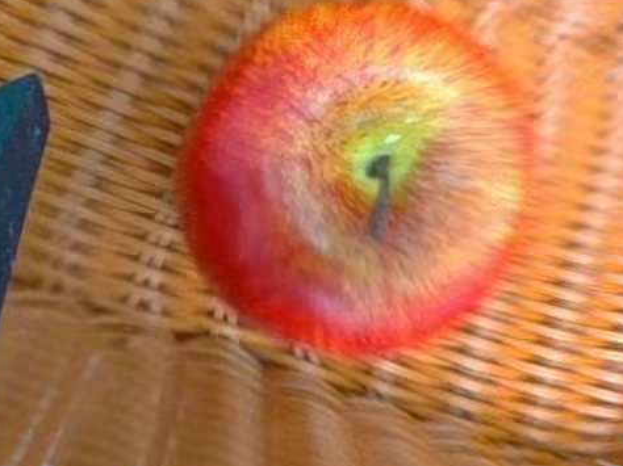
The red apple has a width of 74mm.
